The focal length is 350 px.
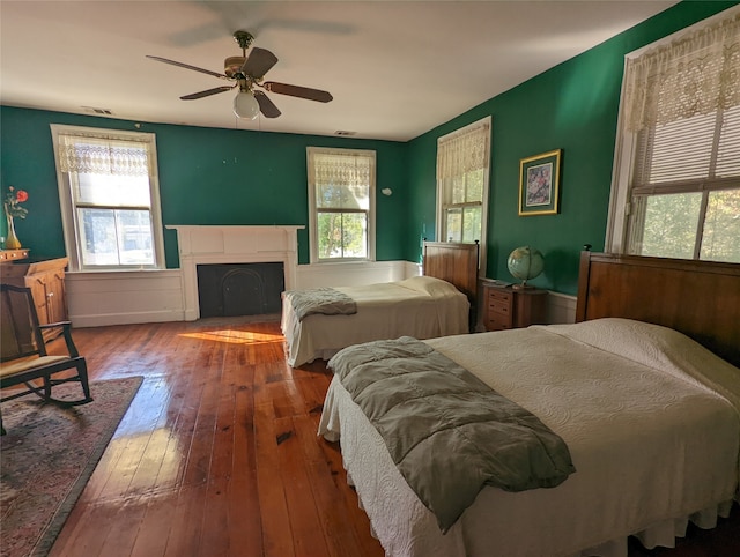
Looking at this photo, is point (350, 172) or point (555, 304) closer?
point (555, 304)

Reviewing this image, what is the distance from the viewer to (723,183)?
6.51 feet

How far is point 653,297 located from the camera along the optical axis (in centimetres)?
216

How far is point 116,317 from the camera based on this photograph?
15.3ft

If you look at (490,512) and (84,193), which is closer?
(490,512)

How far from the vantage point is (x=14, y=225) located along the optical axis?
4164 mm

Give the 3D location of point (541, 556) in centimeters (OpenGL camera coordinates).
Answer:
(58, -93, -117)

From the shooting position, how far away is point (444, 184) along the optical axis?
4.68 meters

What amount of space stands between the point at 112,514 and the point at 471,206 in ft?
13.3

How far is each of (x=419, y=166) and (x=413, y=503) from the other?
4.89 m

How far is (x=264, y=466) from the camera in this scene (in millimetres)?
1961

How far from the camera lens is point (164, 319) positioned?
191 inches

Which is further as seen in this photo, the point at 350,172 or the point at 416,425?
the point at 350,172

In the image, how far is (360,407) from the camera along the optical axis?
1565 mm

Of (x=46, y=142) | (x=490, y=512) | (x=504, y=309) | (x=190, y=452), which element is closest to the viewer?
(x=490, y=512)

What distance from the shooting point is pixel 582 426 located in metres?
1.27

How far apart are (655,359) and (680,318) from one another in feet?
1.46

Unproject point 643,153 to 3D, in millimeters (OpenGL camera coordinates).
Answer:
(1865, 856, -2383)

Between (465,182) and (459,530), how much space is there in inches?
154

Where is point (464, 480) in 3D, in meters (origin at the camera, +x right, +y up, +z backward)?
(0.28, -0.60, -1.03)

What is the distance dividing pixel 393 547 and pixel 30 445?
231cm

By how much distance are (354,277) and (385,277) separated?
1.80 feet

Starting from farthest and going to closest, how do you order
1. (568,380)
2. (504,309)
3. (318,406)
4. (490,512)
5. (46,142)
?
(46,142)
(504,309)
(318,406)
(568,380)
(490,512)
